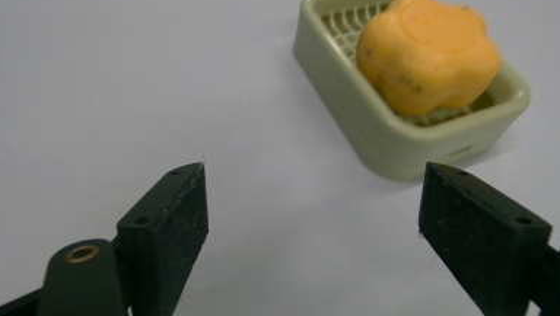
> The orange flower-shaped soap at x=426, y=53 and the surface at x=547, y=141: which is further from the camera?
The surface at x=547, y=141.
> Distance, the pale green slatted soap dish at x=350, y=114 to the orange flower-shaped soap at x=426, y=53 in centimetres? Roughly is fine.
4 cm.
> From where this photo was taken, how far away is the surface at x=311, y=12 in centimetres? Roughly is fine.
18 cm.
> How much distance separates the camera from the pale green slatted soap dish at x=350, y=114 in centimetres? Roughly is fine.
16 cm.
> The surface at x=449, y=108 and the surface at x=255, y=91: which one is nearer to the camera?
The surface at x=449, y=108.
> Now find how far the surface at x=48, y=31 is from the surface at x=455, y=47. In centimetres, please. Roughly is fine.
24 cm.
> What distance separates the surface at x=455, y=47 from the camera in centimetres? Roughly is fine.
14 cm.
